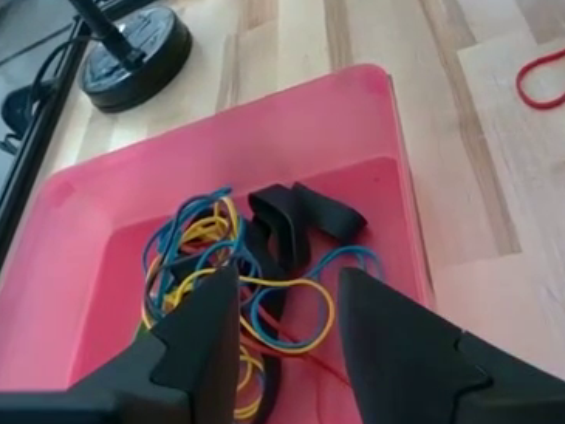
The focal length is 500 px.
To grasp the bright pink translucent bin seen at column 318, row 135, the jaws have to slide right.
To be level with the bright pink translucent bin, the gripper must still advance 20 cm.
